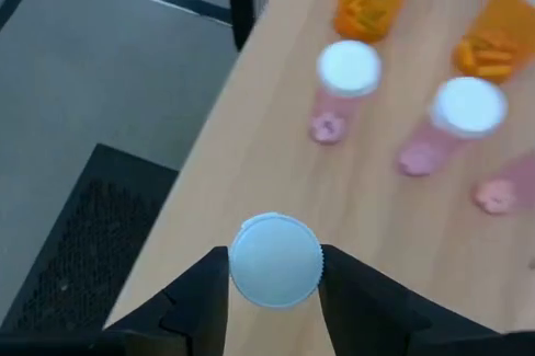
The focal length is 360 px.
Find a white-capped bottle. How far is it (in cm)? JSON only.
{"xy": [275, 260], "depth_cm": 9.7}
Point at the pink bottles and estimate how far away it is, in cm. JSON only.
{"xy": [341, 90], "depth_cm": 15.6}
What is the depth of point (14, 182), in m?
1.234
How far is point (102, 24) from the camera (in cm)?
140.4
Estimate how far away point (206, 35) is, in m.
1.345
